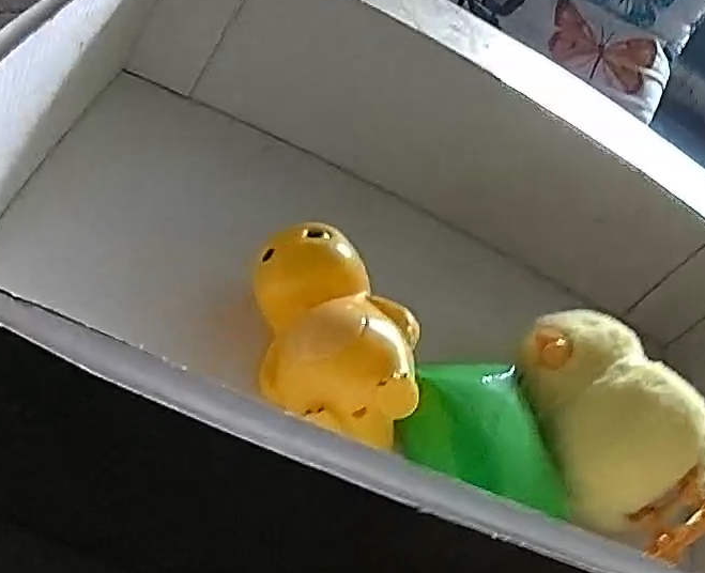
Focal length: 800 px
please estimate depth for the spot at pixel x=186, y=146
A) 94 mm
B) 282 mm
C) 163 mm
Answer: B
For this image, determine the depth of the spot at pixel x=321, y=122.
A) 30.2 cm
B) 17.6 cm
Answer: A
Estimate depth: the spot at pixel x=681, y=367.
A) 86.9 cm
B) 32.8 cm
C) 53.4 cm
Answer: B
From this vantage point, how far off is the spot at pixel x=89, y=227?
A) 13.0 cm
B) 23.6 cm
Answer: B
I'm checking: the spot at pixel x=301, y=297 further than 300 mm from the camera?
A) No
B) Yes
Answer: A
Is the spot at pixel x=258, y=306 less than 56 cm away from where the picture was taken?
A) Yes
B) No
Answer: A
